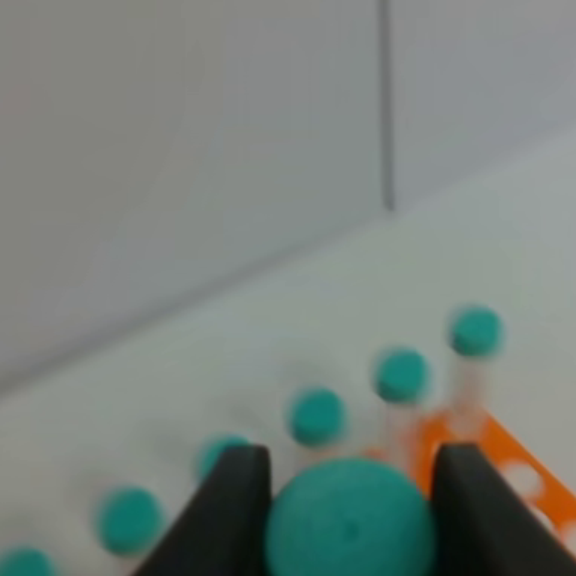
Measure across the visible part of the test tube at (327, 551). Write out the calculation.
True span ≈ 2.0 cm
Opposite edges: (264, 551), (435, 551)
Apparent span = 435 − 264 = 171 px
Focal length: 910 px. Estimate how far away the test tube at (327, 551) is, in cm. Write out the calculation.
Depth = focal length × true span / apparent span = 910 × 2.0 / 171 = 10.6 cm
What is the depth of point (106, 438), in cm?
46.8
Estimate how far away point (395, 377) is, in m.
0.332
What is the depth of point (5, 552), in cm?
42.1
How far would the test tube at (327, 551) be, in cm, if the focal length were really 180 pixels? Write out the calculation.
Depth = focal length × true span / apparent span = 180 × 2.0 / 171 = 2.1 cm
